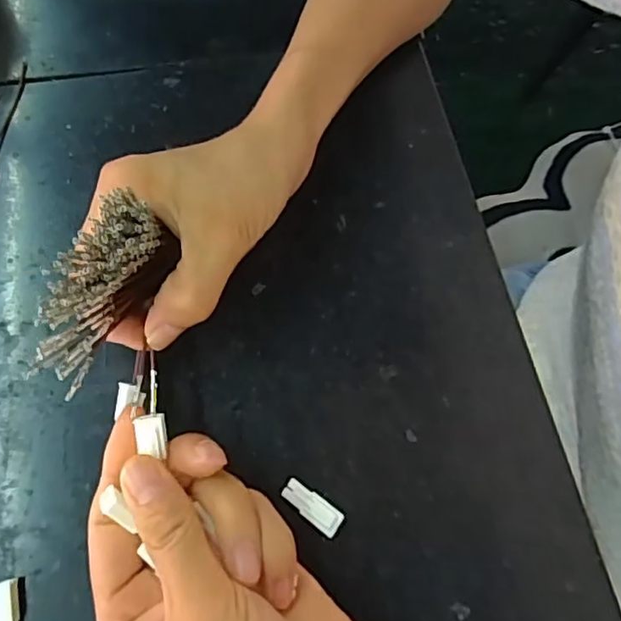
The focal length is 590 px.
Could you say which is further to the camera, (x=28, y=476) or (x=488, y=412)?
(x=488, y=412)

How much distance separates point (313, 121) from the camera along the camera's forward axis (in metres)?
0.273

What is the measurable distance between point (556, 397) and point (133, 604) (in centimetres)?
28.8

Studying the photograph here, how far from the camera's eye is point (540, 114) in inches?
50.76

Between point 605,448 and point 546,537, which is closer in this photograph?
point 546,537

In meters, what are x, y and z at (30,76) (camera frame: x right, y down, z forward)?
(-0.167, -0.139, 0.308)

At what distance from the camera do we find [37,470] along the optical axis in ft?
0.840

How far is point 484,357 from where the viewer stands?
308mm

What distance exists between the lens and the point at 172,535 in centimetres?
20.6

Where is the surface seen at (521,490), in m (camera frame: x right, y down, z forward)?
(0.083, 0.072, 0.294)

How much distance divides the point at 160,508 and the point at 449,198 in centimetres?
21.2

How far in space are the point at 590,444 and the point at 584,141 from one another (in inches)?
16.99

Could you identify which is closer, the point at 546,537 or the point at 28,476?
the point at 28,476

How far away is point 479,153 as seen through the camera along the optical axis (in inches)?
49.03

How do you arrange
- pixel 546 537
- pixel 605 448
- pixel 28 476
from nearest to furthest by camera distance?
pixel 28 476, pixel 546 537, pixel 605 448

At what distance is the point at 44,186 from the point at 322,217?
149 mm

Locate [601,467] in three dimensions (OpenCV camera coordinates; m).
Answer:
(0.127, 0.067, 0.326)

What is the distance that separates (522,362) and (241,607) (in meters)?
0.175

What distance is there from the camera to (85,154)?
29.9cm

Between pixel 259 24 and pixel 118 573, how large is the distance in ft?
0.966

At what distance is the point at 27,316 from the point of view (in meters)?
0.271

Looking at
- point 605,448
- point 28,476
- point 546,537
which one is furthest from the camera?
point 605,448

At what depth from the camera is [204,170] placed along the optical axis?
23.0 centimetres
